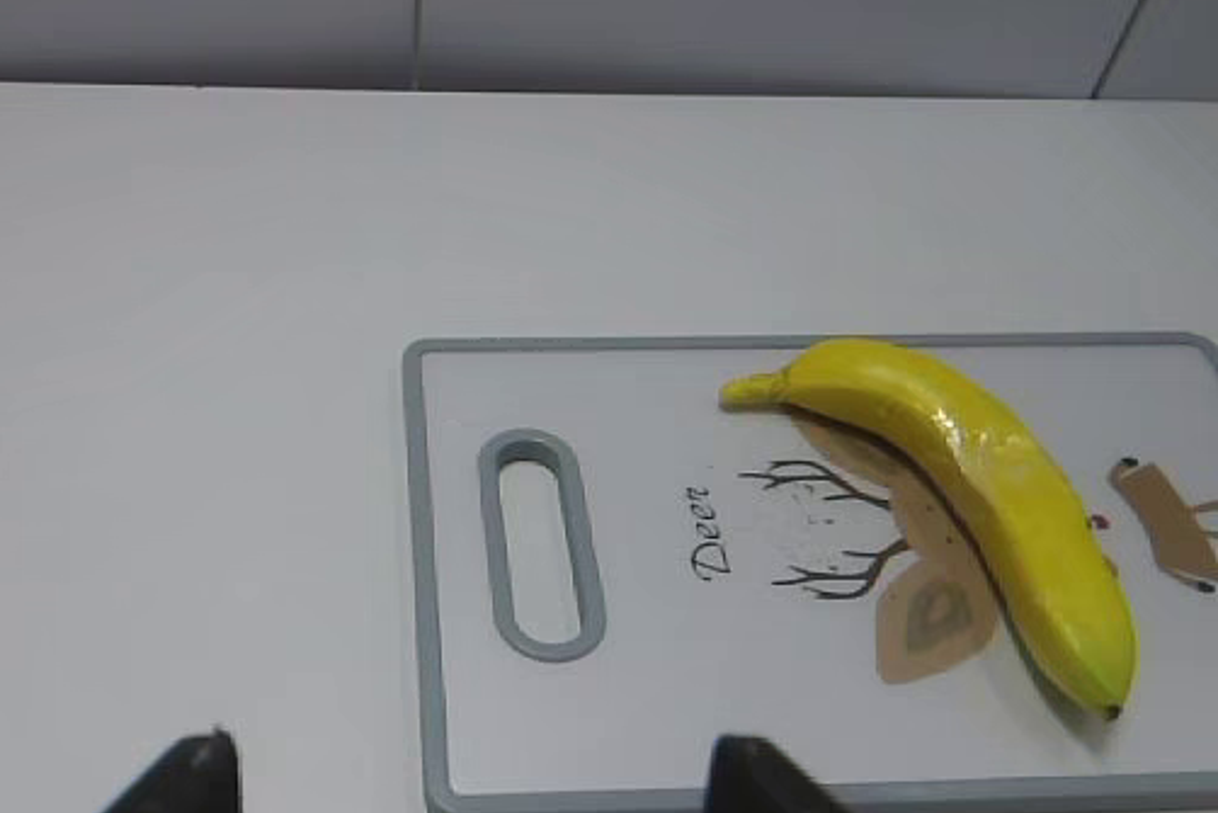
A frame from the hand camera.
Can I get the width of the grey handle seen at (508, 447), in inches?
1.5 in or so.
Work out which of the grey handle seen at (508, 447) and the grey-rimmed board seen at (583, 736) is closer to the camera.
The grey-rimmed board is closest.
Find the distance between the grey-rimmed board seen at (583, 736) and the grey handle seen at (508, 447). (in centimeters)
~13.5 cm
